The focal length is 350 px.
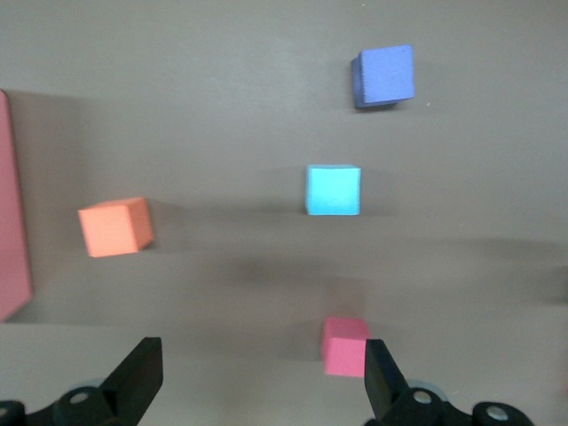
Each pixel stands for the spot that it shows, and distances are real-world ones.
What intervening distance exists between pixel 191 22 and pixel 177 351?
478 millimetres

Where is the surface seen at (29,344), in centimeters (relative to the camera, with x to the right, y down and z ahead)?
(-40.7, 20.3, 54.0)

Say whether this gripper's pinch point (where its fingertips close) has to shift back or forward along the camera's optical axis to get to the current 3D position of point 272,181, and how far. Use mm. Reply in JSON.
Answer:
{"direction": "forward", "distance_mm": 319}

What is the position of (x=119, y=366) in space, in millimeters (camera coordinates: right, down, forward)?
(-61, 55, 125)

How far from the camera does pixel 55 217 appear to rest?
0.494m

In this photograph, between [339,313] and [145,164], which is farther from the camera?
[339,313]

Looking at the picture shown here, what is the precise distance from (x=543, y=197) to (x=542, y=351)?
256 millimetres

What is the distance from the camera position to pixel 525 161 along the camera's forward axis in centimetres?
48.0

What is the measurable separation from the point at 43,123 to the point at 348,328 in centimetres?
51.4

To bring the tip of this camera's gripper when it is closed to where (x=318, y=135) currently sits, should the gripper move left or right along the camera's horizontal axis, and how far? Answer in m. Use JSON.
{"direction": "right", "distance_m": 0.053}

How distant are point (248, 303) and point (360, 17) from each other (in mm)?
427

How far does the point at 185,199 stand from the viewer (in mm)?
488

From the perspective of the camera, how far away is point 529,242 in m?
0.507

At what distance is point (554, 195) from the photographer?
19.32 inches

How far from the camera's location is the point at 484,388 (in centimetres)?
56.5

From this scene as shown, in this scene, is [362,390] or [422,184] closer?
[422,184]

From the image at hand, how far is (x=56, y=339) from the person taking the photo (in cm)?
53.8

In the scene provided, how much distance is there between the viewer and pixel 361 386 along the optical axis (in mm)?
563

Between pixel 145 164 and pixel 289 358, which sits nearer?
pixel 145 164

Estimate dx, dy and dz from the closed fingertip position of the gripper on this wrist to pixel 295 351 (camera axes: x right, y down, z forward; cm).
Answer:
(2.4, 15.1, 38.2)

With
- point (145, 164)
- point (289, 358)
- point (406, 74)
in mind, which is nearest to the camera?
point (406, 74)

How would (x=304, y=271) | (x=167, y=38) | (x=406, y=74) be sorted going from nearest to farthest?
(x=406, y=74) → (x=167, y=38) → (x=304, y=271)

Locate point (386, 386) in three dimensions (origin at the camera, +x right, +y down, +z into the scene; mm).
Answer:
(34, 57, 115)

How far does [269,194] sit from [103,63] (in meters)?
0.277

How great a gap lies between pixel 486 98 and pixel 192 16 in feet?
1.319

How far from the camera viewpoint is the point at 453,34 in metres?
0.441

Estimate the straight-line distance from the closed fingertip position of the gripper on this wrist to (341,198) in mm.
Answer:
287
